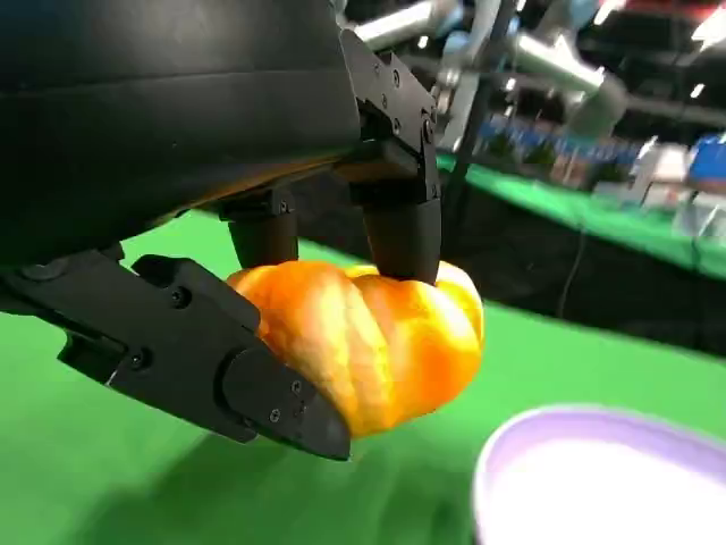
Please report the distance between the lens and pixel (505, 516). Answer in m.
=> 0.170 metres
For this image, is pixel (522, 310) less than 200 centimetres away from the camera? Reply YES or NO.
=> YES
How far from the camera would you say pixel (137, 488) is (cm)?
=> 15.7 centimetres
